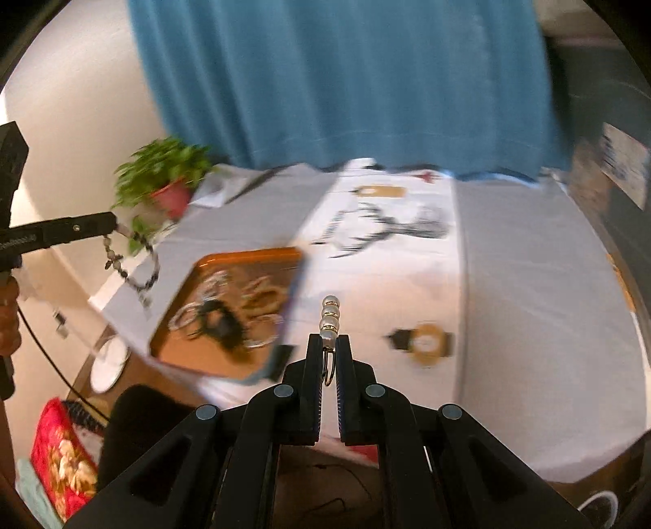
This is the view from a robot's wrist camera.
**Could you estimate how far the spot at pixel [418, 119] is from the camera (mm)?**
around 490 millimetres

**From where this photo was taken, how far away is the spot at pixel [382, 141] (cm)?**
around 56.0 centimetres

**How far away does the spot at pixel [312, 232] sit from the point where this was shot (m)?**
around 0.492 metres

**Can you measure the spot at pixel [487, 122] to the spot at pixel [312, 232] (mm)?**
around 479 millimetres

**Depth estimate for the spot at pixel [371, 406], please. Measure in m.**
around 0.069 metres

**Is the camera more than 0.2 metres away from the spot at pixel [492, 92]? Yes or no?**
yes

